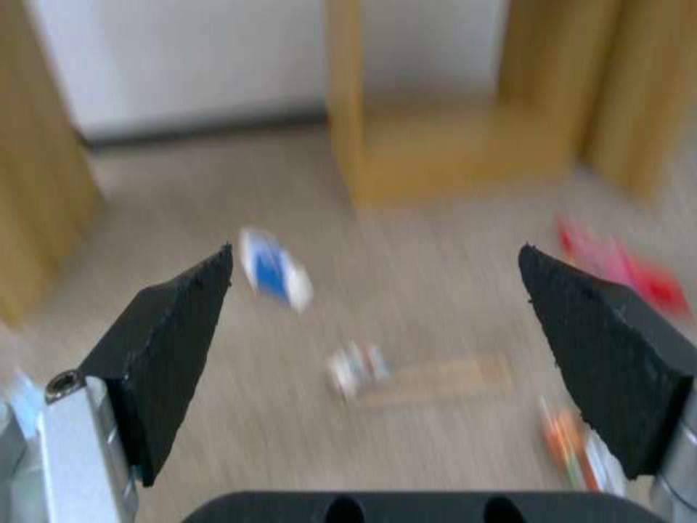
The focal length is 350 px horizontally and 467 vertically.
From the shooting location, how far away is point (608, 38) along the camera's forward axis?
820 millimetres

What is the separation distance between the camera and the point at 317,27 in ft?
3.557

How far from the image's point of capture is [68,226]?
76.8 cm

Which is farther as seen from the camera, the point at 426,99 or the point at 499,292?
the point at 426,99

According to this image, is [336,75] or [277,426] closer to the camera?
[277,426]

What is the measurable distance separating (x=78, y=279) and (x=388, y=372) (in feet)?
2.143

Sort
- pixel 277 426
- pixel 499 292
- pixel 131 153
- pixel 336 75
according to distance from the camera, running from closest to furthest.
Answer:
pixel 277 426, pixel 499 292, pixel 336 75, pixel 131 153

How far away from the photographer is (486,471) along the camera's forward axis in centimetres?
43.1

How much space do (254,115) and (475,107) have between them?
689 millimetres

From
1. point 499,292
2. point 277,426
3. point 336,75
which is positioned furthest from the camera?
point 336,75

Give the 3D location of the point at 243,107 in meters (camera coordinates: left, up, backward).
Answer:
(0.339, 0.381, -1.132)

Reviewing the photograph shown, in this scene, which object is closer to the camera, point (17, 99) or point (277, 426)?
point (277, 426)

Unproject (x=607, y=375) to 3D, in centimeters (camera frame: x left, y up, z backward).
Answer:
(-6.6, -2.1, -8.9)

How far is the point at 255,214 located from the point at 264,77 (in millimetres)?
439

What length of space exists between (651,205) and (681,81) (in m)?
0.202

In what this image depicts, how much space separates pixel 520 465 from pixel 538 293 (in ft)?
1.290

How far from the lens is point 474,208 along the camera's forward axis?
2.679 ft

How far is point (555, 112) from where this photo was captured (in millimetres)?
890

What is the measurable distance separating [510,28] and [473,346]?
799mm

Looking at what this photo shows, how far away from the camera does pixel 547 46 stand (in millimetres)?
885

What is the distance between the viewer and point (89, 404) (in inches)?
2.46

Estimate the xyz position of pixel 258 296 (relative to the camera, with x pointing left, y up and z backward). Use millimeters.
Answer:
(169, -44, -659)

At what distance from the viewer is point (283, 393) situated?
51.8 cm
